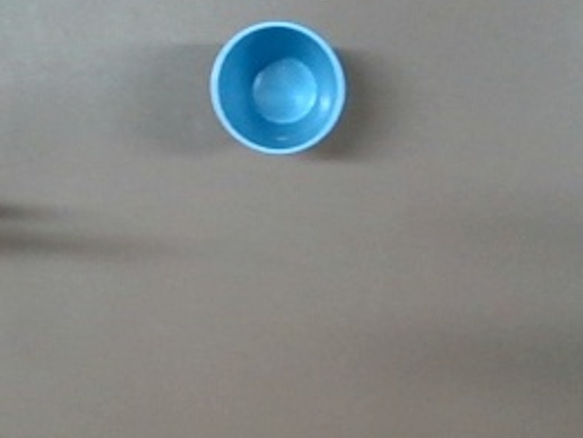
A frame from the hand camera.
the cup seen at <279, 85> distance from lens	0.614 m
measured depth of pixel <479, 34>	0.617 m
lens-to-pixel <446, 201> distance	0.633 m
